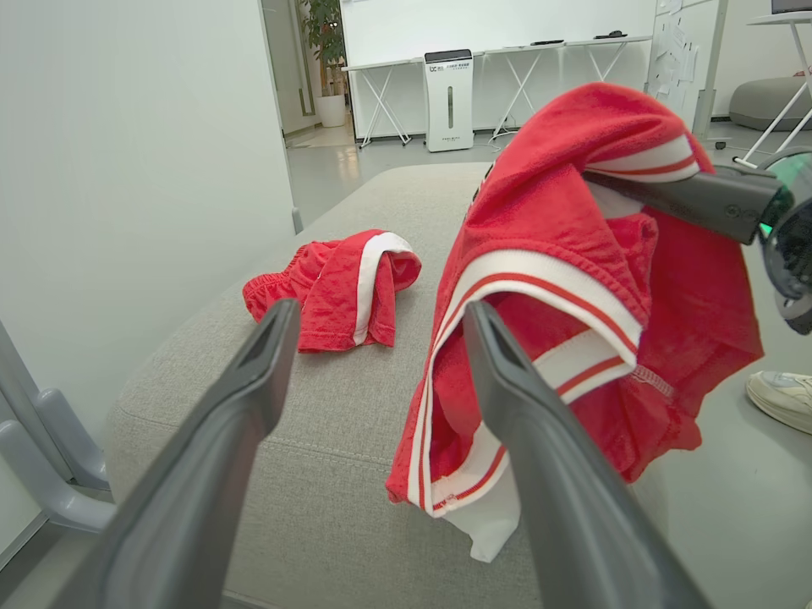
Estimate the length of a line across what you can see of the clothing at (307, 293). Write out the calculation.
Actual size ≈ 18.0 cm
Edge pixels: (245, 299), (409, 285)
Size in the image = √((409 − 245)² + (299 − 285)²) = 165 px
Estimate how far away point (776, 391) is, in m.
0.714
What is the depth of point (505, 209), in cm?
17.6
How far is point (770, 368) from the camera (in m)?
0.827
